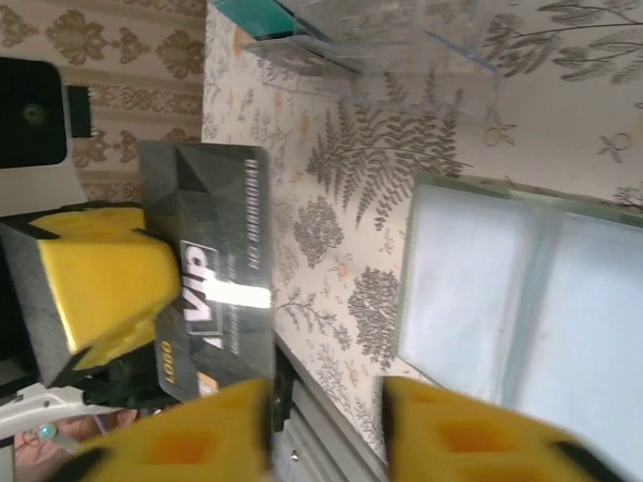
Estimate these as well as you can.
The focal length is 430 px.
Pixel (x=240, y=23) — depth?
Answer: 11.2 inches
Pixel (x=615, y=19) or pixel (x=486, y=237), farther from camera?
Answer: pixel (x=486, y=237)
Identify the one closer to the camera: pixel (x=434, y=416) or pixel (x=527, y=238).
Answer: pixel (x=434, y=416)
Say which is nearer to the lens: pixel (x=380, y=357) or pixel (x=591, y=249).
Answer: pixel (x=591, y=249)
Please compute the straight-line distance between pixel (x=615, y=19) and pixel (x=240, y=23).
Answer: 8.8 inches
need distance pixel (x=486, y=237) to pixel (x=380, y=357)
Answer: 4.6 inches
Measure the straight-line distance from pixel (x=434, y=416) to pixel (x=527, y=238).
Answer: 4.5 inches
